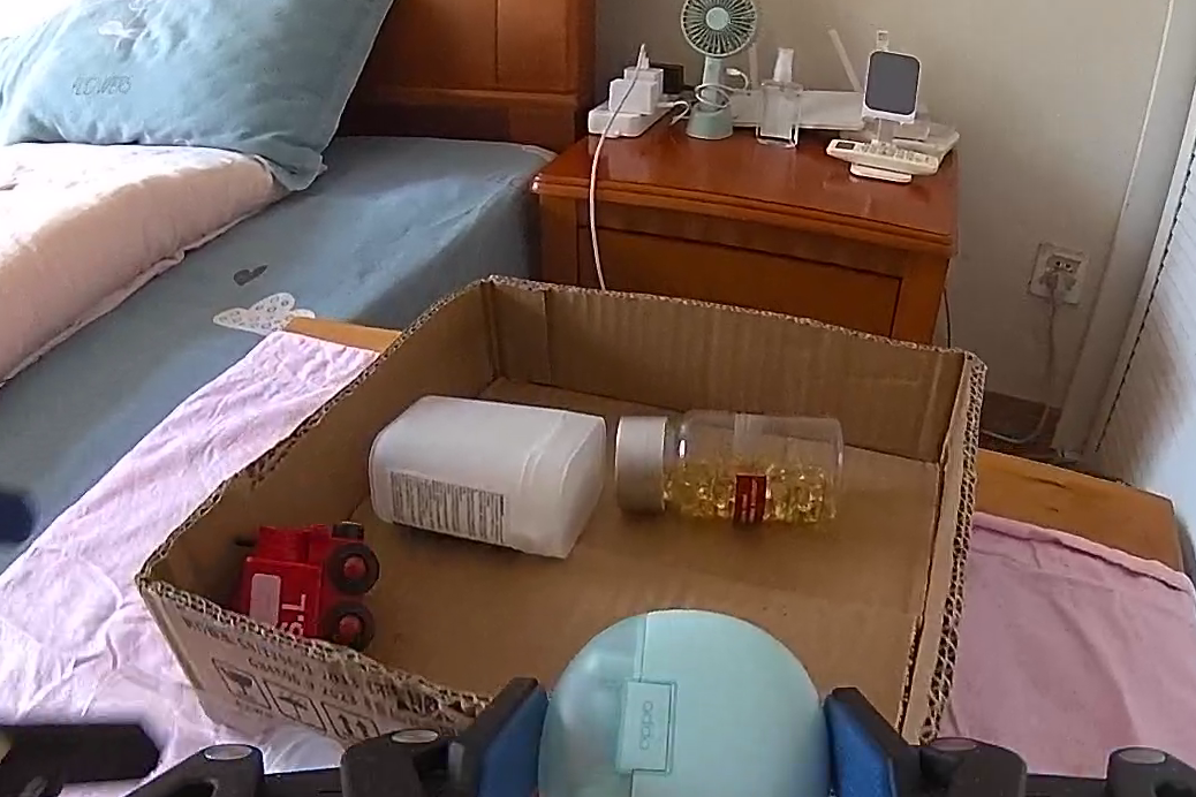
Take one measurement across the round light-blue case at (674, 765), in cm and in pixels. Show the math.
Real span ≈ 4.3 cm
Opposite edges: (538, 765), (829, 765)
Apparent span = 829 - 538 = 291 px
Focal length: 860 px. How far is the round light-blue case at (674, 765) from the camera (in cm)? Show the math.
Depth = focal length · real span / apparent span = 860 · 4.3 / 291 = 12.7 cm
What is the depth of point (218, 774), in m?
0.081
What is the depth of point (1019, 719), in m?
0.311
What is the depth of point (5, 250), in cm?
60.5
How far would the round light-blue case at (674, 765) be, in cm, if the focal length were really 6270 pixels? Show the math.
Depth = focal length · real span / apparent span = 6270 · 4.3 / 291 = 92.6 cm
